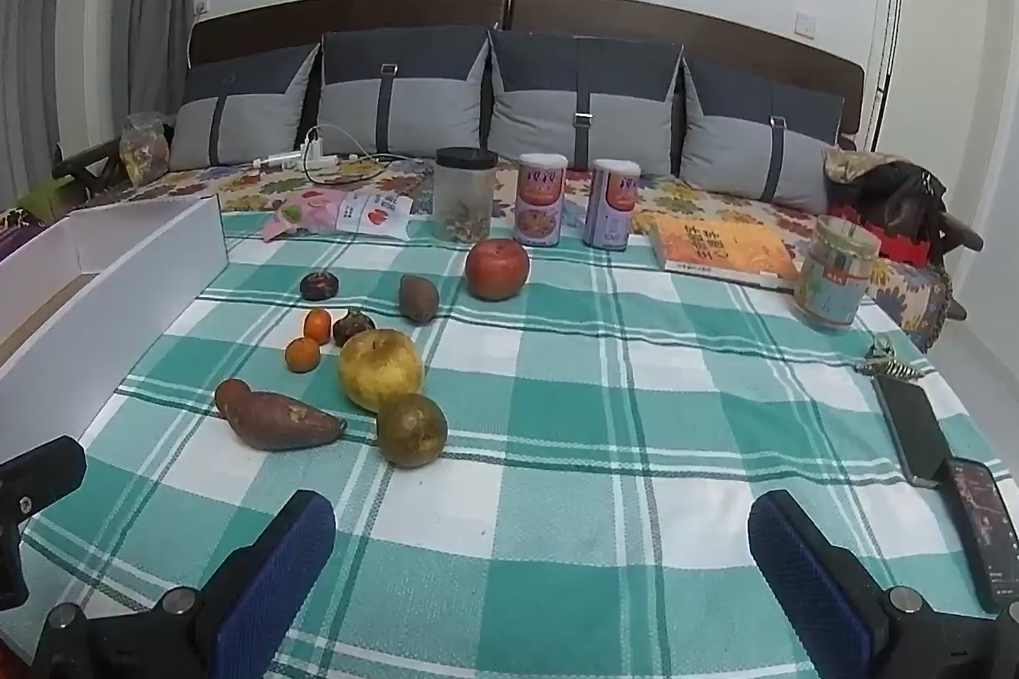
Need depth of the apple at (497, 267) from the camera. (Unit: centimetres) 49.2 cm
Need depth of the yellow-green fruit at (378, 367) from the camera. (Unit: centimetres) 33.3 cm
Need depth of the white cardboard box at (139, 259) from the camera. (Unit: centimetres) 35.7 cm
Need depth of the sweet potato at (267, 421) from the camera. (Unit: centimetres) 29.7 cm
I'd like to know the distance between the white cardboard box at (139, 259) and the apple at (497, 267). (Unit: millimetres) 375 mm
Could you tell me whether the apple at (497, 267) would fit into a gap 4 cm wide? no
